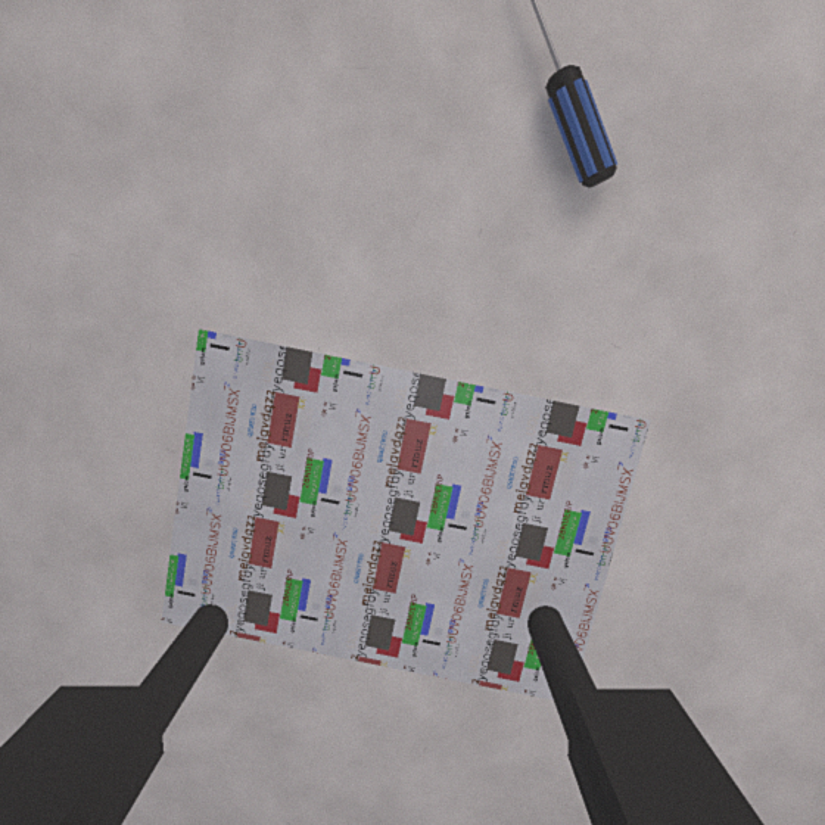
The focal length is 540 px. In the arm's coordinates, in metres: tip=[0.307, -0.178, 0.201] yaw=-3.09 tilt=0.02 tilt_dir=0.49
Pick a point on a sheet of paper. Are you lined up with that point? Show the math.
Sheet of paper: at (392, 511)
Spot straight below the gripper: (409, 436)
Gap right in the image ≈ -0.012 m
Gap up in the image ≈ -0.052 m
Image right, in the arm's axes = (cos(yaw), sin(yaw)) = (cos(-3.09), sin(-3.09)) = (-0.999, -0.052)
Image up, in the arm's axes = (-sin(yaw), cos(yaw)) = (0.052, -0.999)
Move = gap right × image right + gap up × image up = -0.012 × (-0.999, -0.052) + (-0.052) × (0.052, -0.999) = (0.009, 0.053) m
Target = tip + move = (0.307, -0.178) + (0.009, 0.053) = (0.316, -0.125) m
Length of the move = √(0.009² + 0.053²) = 0.054 m
Lined up (within 0.02 m)? 0.054 ≥ 0.02, so no
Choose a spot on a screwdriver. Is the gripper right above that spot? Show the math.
Screwdriver: at (578, 118)
Spot straight below the gripper: (409, 436)
Gap right in the image ≈ 0.095 m
Gap up in the image ≈ 0.185 m
Image right, in the arm's axes = (cos(yaw), sin(yaw)) = (cos(-3.09), sin(-3.09)) = (-0.999, -0.052)
Image up, in the arm's axes = (-sin(yaw), cos(yaw)) = (0.052, -0.999)
Move = gap right × image right + gap up × image up = 0.095 × (-0.999, -0.052) + 0.185 × (0.052, -0.999) = (-0.085, -0.190) m
Target = tip + move = (0.307, -0.178) + (-0.085, -0.190) = (0.222, -0.368) m
Length of the move = √((-0.085)² + (-0.190)²) = 0.208 m
Lined up (within 0.02 m)? 0.208 ≥ 0.02, so no
